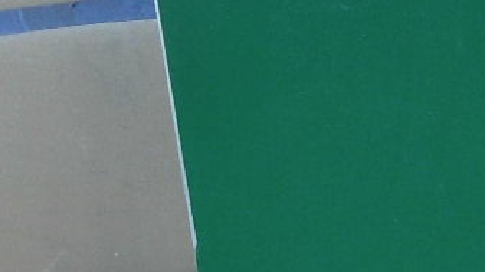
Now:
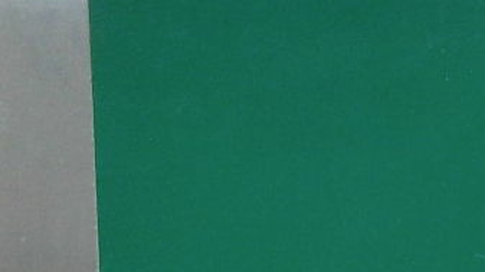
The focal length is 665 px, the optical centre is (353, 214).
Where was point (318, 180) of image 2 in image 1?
[387, 163]
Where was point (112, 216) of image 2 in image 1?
[205, 220]
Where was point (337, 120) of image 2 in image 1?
[398, 105]
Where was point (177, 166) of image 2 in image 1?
[257, 166]
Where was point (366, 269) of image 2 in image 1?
[441, 240]
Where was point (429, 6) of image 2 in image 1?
out of view
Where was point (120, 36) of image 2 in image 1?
[192, 55]
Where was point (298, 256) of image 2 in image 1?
[377, 236]
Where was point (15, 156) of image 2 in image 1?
[99, 179]
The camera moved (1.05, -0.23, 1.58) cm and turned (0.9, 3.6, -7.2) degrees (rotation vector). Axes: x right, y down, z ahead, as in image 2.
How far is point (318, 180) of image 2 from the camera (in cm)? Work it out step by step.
Same point in image 1: (387, 163)
Lens distortion: small
Corrected for the turn = (387, 163) rotated by (-0.9, -3.6, 7.2) degrees = (351, 176)
Parallax in x = 351 - 318 = 33 px
Pixels from centre = 351 - 353 = -2 px
Depth = (focal length × move right - pixels from centre × move ahead) / parallax = (665 × 1.05 - (-2) × 1.58) / 33 = (698.25 - (-3.16)) / 33 = 701.41 / 33 = 21.3 cm
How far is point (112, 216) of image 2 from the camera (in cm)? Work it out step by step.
Same point in image 1: (205, 220)
Lens distortion: small
Corrected for the turn = (205, 220) rotated by (-0.9, -3.6, 7.2) degrees = (160, 209)
Parallax in x = 160 - 112 = 48 px
Pixels from centre = 160 - 353 = -193 px
Depth = (focal length × move right - pixels from centre × move ahead) / parallax = (665 × 1.05 - (-193) × 1.58) / 48 = (698.25 - (-304.94)) / 48 = 1003.19 / 48 = 20.9 cm
